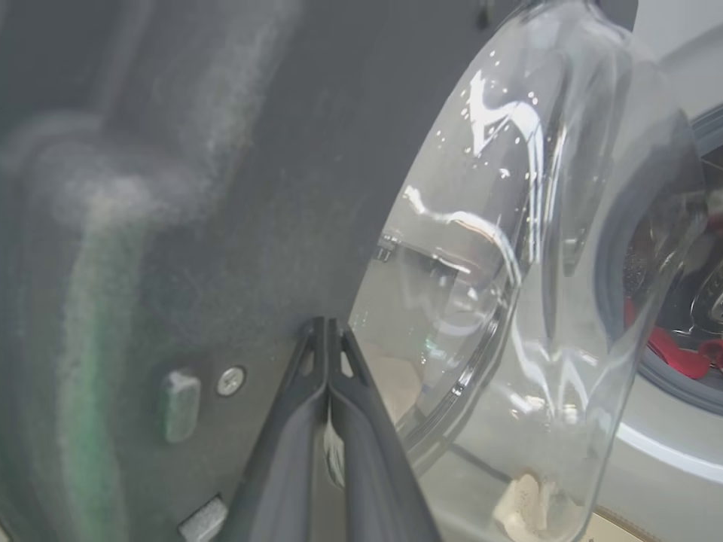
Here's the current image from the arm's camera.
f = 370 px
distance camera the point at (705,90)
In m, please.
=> 0.312
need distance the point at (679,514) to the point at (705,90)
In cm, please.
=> 44.1
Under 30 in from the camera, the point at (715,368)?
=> yes
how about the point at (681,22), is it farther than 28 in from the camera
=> no
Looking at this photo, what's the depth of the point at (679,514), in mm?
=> 429
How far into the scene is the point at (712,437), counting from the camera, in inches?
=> 15.5
